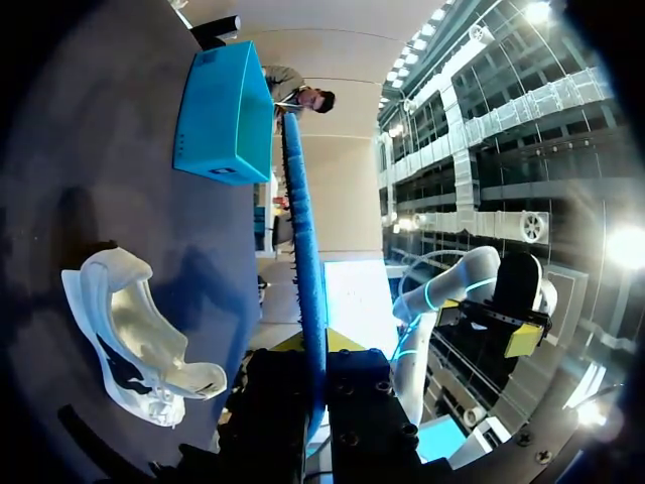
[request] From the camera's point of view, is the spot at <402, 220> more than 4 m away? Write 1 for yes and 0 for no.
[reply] 1
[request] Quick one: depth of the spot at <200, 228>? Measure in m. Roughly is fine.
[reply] about 0.5 m
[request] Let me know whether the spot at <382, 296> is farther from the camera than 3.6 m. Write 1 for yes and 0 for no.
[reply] 0
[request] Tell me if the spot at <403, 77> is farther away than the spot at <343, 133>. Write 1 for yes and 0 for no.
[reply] 1
